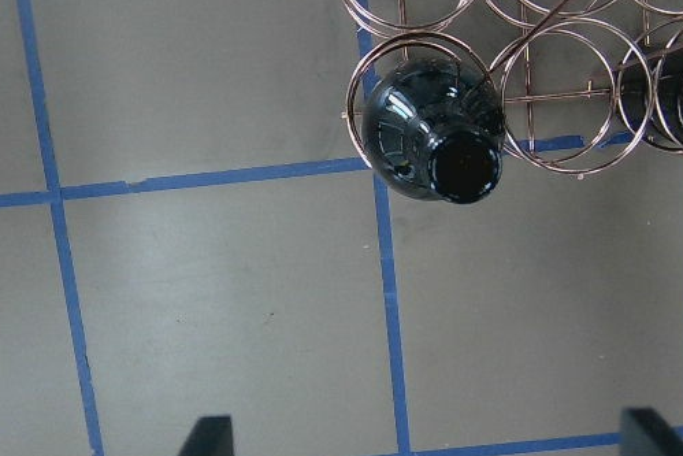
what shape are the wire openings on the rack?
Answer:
Round rings
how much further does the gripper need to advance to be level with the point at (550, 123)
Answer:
~31.4cm
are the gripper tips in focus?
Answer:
No, the dark tips at the bottom edge are blurry.
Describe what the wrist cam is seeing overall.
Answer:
A grey surface is marked off with a grid of blue tape. At the top, a copper-coloured wire rack with round loops holds a dark glossy bottle, and another dark object is partly visible at the right edge. Two dark, blurry gripper tips show at the bottom of the frame.
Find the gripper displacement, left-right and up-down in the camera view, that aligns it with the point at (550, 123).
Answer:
11.6cm to the right, 7.9cm up
